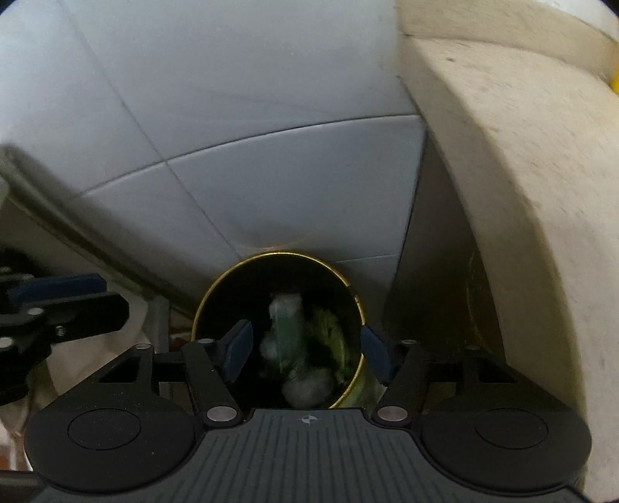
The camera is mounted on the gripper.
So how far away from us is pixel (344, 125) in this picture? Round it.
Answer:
9 in.
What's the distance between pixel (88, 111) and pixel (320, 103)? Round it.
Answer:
8 in.
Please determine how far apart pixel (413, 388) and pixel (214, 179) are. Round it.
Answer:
11 in.
